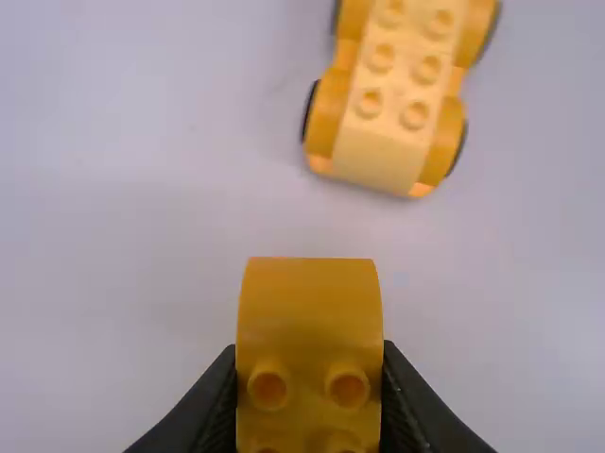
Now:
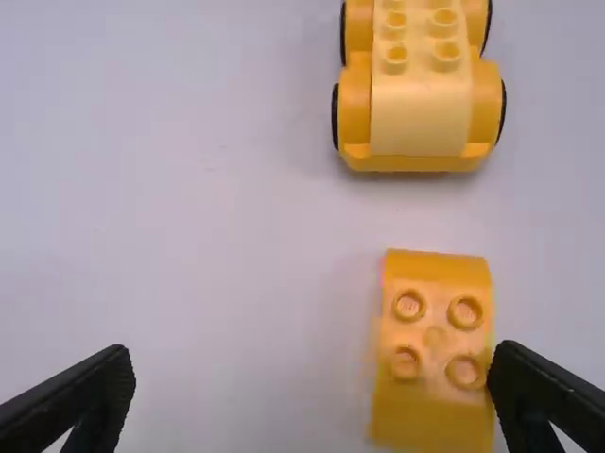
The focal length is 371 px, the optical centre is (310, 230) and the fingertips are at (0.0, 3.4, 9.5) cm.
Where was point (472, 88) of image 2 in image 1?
[430, 145]
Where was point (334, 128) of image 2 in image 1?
[303, 125]
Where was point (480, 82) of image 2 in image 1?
[441, 131]
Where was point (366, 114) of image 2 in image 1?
[333, 131]
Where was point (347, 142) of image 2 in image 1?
[310, 152]
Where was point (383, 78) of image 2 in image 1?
[353, 118]
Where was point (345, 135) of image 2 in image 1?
[310, 142]
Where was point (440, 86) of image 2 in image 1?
[402, 143]
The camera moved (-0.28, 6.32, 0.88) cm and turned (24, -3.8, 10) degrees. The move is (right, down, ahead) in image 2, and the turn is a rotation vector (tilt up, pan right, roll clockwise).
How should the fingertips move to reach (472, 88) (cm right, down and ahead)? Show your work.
In image 1: (430, 145)
Lens distortion: small
Without the rotation = (430, 145) rotated by (-24, 3.8, -10) degrees = (452, 280)
Shift in y = 280 - 88 = 192 px
Pixels from centre = 280 - 230 = 50 px
Depth = (focal length · move down - pixels from centre · move ahead) / shift = (371 · 6.32 - 50 · 0.88) / 192 = (2344.72 - 44) / 192 = 2300.72 / 192 = 12.0 cm
Right of the camera = (x - centre x) · depth / focal length = (472 - 310) · 12.0 / 371 = 5.2 cm
Down from the camera = (y - centre y) · depth / focal length = (88 - 230) · 12.0 / 371 = -4.6 cm
From the fingertips = (right, down, depth) - fingertips = (5.2, -4.6, 12.0) - (0.0, 3.4, 9.5) = (5.2, -8.0, 2.5) cm
Between the fingers? no
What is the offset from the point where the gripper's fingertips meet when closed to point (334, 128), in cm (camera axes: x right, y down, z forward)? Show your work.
In image 1: (303, 125)
Lens distortion: small
Without the rotation = (303, 125) rotated by (-24, 3.8, -10) degrees = (324, 283)
Shift in y = 283 - 128 = 155 px
Pixels from centre = 283 - 230 = 53 px
Depth = (focal length · move down - pixels from centre · move ahead) / shift = (371 · 6.32 - 53 · 0.88) / 155 = (2344.72 - 46.64) / 155 = 2298.08 / 155 = 14.8 cm
Right of the camera = (x - centre x) · depth / focal length = (334 - 310) · 14.8 / 371 = 1.0 cm
Down from the camera = (y - centre y) · depth / focal length = (128 - 230) · 14.8 / 371 = -4.1 cm
From the fingertips = (right, down, depth) - fingertips = (1.0, -4.1, 14.8) - (0.0, 3.4, 9.5) = (1.0, -7.5, 5.3) cm
Between the fingers? no
